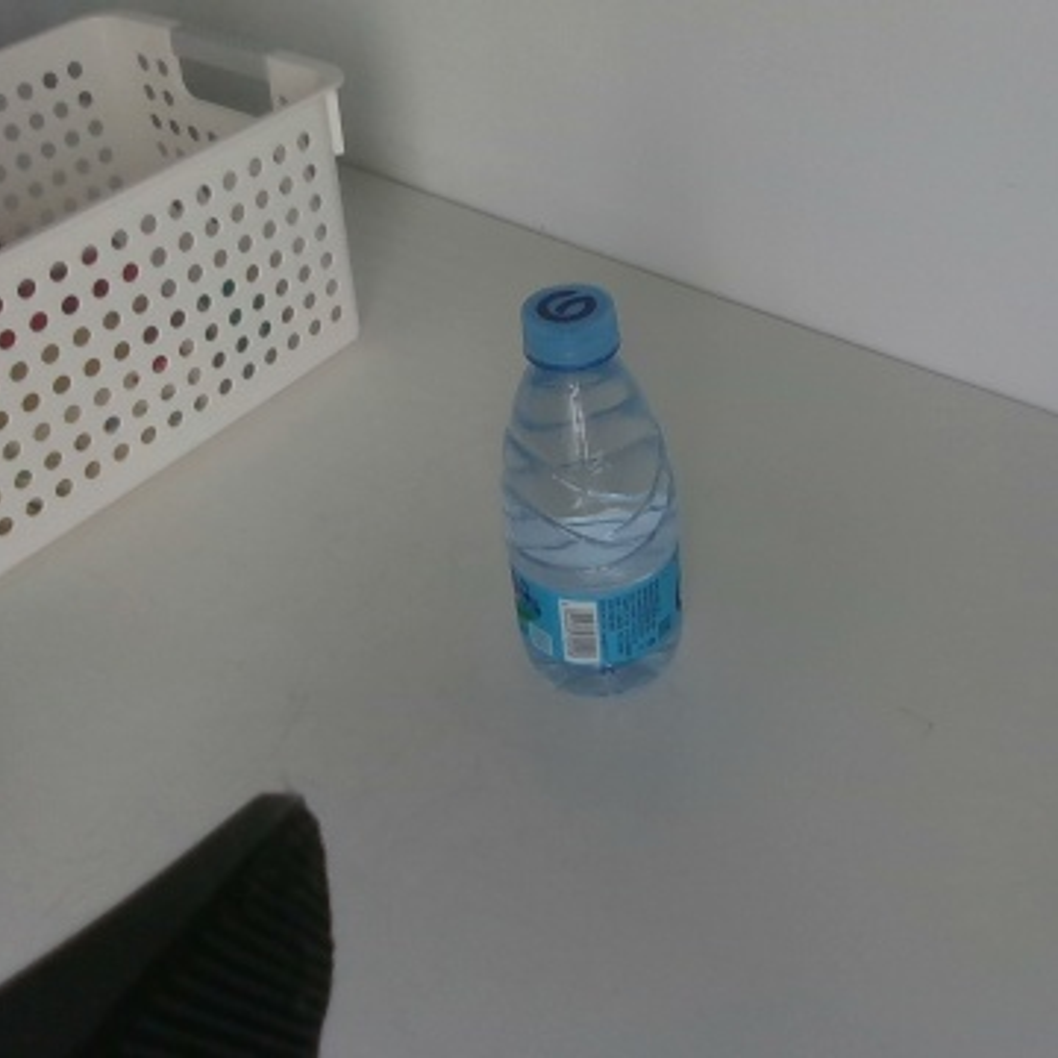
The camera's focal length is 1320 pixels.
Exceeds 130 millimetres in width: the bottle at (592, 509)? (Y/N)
N
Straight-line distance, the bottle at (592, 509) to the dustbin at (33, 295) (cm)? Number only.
25.6
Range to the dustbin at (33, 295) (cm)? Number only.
53.9
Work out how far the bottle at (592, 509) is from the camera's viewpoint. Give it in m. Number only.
0.460
